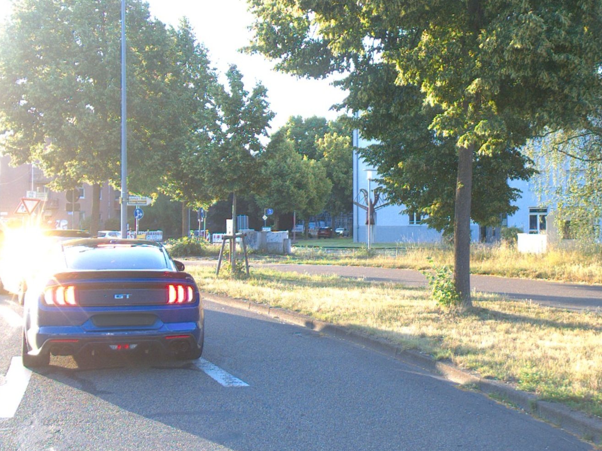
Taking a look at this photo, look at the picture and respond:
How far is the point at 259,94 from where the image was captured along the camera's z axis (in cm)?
1999

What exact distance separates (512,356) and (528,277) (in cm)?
1136

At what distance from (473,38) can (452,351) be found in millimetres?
4536

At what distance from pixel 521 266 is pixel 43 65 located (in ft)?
58.6

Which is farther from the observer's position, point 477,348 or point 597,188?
point 597,188

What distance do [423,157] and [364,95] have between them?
1106 cm

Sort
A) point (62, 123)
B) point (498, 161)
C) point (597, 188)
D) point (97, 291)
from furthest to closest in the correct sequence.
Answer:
point (597, 188)
point (62, 123)
point (498, 161)
point (97, 291)

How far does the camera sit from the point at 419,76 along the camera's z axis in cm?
1108

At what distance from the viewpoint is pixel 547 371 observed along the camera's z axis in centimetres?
686

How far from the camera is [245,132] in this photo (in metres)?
20.3

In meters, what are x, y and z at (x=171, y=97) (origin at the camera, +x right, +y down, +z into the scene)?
(-4.74, -4.51, 27.46)

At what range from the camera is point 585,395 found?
5965mm

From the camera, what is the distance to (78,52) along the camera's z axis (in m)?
26.9

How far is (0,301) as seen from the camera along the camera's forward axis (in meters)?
14.4

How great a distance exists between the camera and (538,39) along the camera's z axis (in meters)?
9.14

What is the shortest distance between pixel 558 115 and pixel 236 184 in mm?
11525

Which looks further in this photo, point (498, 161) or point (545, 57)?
point (498, 161)

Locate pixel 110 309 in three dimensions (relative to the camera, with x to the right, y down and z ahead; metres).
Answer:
(-1.88, 0.79, 7.41)

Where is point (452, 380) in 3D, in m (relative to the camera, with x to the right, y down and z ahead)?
(1.49, 1.45, 7.16)

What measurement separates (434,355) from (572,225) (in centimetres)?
2706

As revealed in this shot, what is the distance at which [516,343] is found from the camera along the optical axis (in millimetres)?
8549

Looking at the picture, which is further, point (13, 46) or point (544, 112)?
point (13, 46)

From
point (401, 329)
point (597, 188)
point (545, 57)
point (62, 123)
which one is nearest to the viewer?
point (401, 329)
